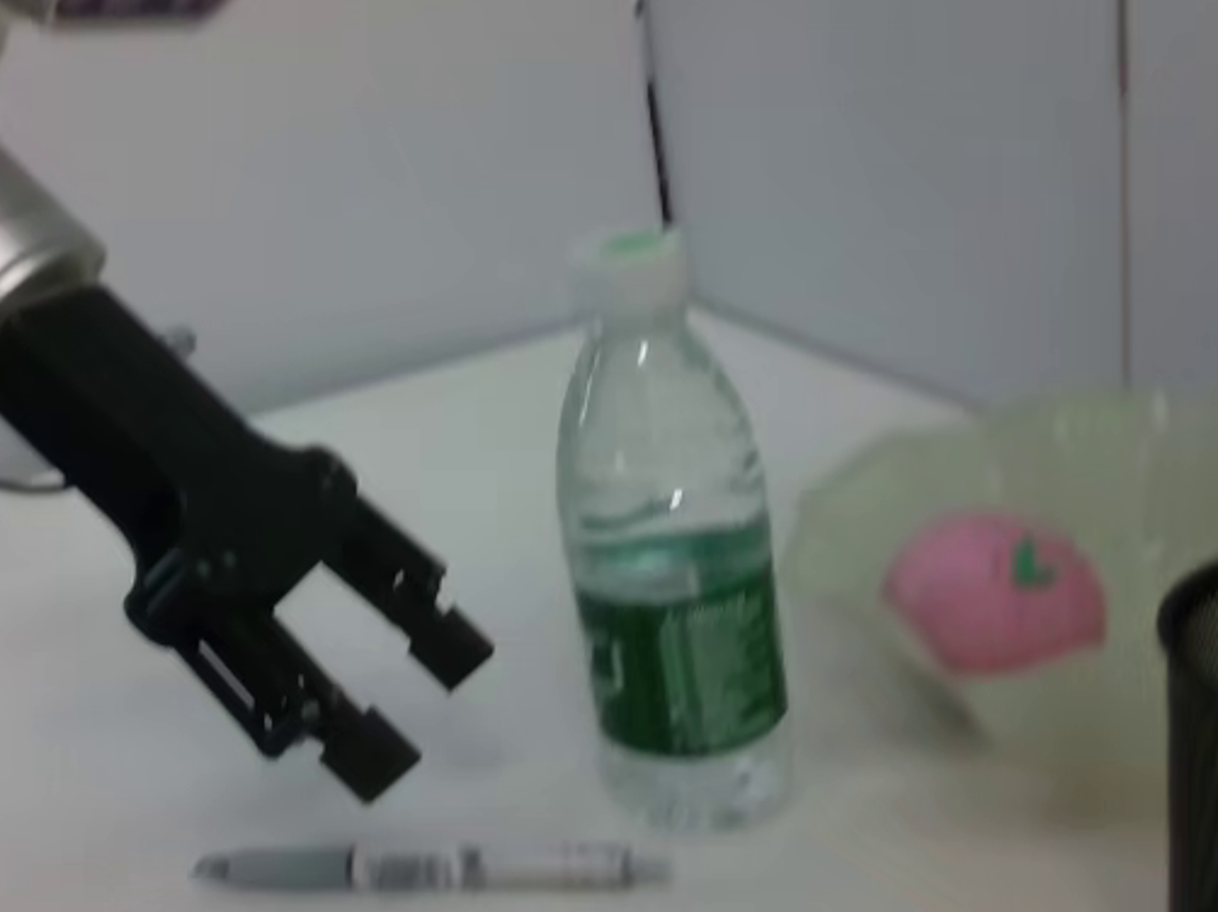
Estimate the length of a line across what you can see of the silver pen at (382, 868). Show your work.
Actual size ≈ 14.9 cm
Edges: (195, 870), (670, 865)
Size in the image = √((670 - 195)² + (870 - 865)²) = 475 px
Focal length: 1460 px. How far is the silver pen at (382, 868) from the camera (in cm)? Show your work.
Depth = focal length × actual size / size in the image = 1460 × 14.9 / 475 = 45.8 cm
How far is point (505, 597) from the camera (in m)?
0.613
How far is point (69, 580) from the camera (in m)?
0.701
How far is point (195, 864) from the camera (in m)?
0.468
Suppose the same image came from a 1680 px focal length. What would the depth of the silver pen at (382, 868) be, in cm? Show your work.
Depth = focal length × actual size / size in the image = 1680 × 14.9 / 475 = 52.7 cm
